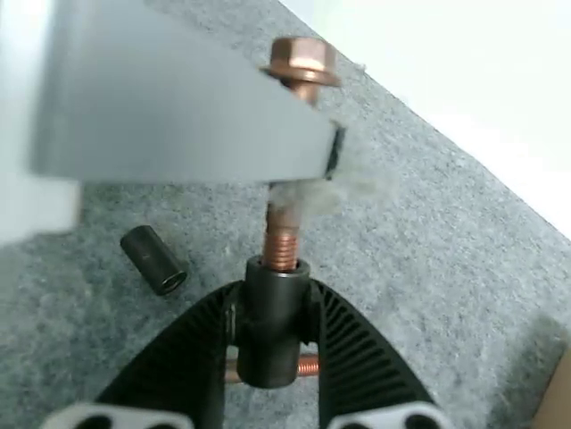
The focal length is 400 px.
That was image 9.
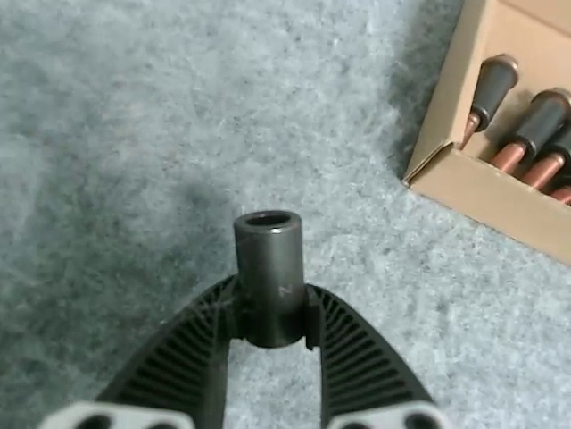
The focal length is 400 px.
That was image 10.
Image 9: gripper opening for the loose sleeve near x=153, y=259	2 cm
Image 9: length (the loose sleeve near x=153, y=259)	4 cm
